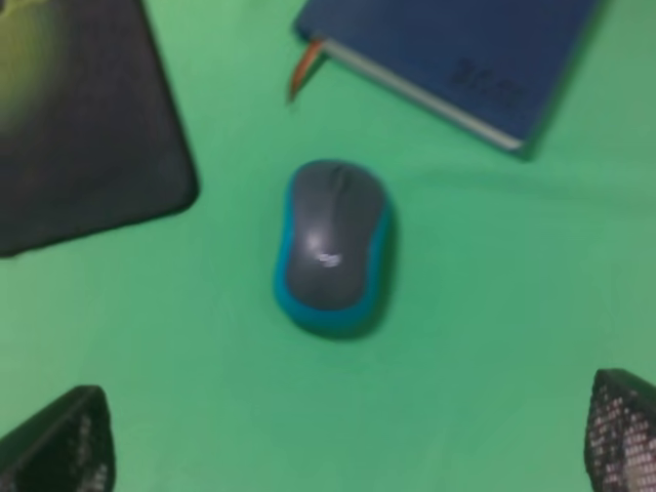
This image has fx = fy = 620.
Input: For alignment with the notebook located at (484, 62), would you move the gripper left or right?
Output: Right.
Input: Give me the depth of the notebook located at (484, 62). [inches]
Output: Approximately 15.2 in.
Input: Estimate depth: the mouse located at (338, 209). [inches]
Output: Approximately 13.1 in.
Input: In the wrist camera image, does the gripper need to move up or down to point straight at the notebook located at (484, 62)?
Output: Up.
